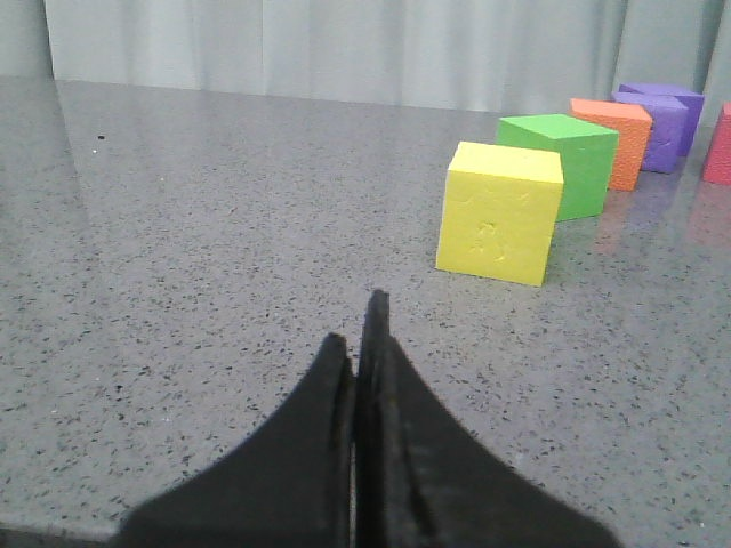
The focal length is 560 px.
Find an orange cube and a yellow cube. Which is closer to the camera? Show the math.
Orange cube: at (631, 120), depth ≈ 44.1 cm
Yellow cube: at (504, 191), depth ≈ 29.5 cm
Depths: 29.5 < 44.1
Closer: yellow cube
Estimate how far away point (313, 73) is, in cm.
72.8
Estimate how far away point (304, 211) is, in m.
0.394
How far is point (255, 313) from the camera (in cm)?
27.5
